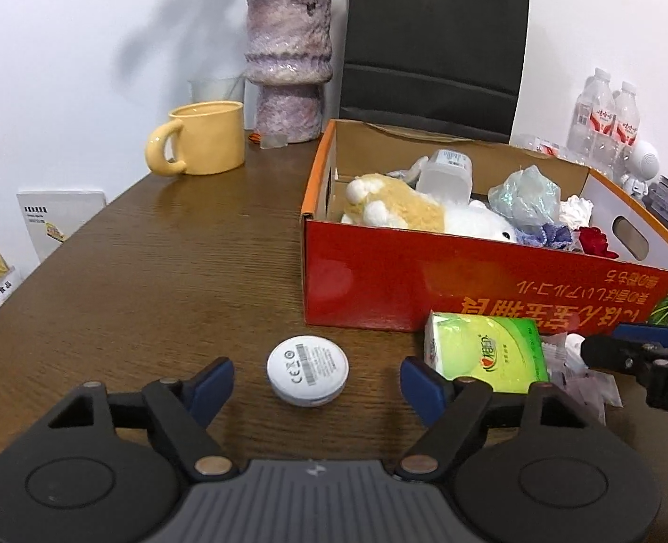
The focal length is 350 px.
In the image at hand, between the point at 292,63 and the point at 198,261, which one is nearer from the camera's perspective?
the point at 198,261

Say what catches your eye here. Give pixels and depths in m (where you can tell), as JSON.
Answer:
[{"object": "black paper bag", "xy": [433, 50], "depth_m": 0.400}, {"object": "green tissue pack", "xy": [490, 352], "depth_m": 0.164}, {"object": "white round tin", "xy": [307, 371], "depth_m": 0.168}, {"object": "yellow mug", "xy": [202, 139], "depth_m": 0.369}, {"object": "purple vase", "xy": [290, 83], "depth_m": 0.442}, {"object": "white figurine", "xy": [641, 163]}]

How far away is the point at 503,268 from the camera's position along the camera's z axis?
169mm

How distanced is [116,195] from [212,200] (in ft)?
1.870

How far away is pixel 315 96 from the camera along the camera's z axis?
48.9cm

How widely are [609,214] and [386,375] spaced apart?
337 mm

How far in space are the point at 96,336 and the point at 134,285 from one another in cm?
5.3

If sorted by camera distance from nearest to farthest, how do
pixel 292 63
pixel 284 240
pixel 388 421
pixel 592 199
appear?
pixel 388 421 < pixel 284 240 < pixel 592 199 < pixel 292 63

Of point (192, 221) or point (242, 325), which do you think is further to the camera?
point (192, 221)

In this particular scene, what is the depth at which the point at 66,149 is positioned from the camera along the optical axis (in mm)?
660

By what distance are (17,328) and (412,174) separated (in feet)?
1.088

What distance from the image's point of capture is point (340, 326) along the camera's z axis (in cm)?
20.4

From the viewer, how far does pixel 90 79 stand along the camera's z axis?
55.5cm

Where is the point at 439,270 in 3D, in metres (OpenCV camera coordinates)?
(0.053, -0.001, 0.173)

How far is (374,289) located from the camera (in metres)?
0.183

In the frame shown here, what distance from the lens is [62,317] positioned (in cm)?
19.0

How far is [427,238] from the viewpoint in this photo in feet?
0.531

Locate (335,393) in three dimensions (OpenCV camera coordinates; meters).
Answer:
(0.001, 0.058, 0.162)
